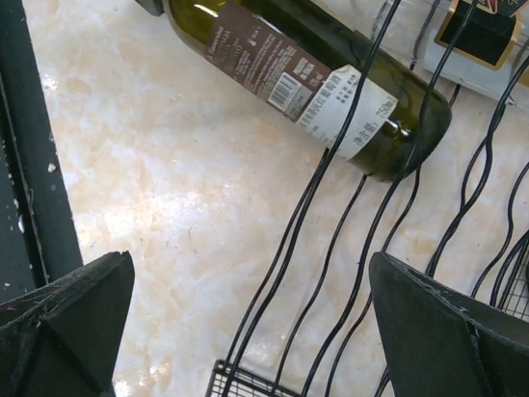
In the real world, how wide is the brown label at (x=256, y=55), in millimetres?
42 mm
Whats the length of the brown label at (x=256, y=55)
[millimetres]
78 mm
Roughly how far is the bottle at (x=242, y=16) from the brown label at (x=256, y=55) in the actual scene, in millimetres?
25 mm
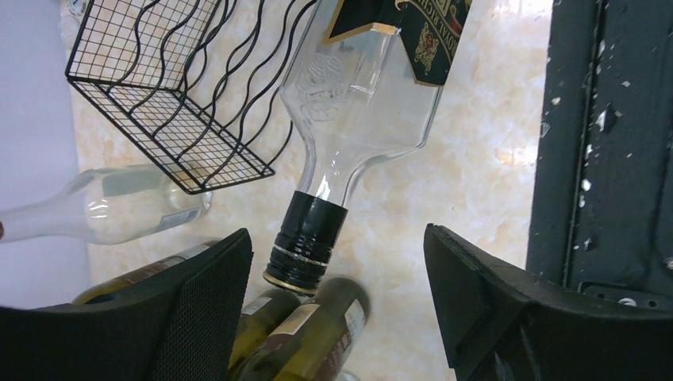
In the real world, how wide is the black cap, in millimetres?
27 mm
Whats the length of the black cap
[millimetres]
44 mm
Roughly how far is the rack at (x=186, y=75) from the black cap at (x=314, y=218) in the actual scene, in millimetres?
419 mm
